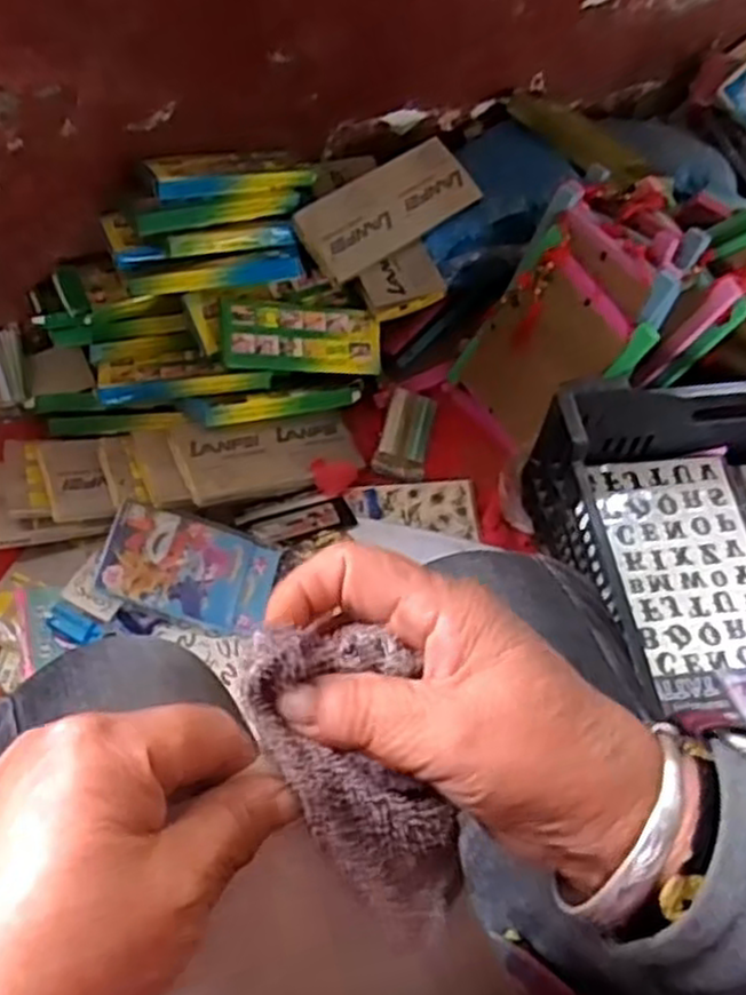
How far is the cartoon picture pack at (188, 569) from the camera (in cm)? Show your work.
Opposite edges: (104, 544), (269, 599)
Real size ≈ 17.1 cm
Size in the image = √((269 - 104)² + (599 - 544)²) = 174 px
Focal length ≈ 850 px
Depth = focal length · real size / size in the image = 850 · 17.1 / 174 = 83.5 cm
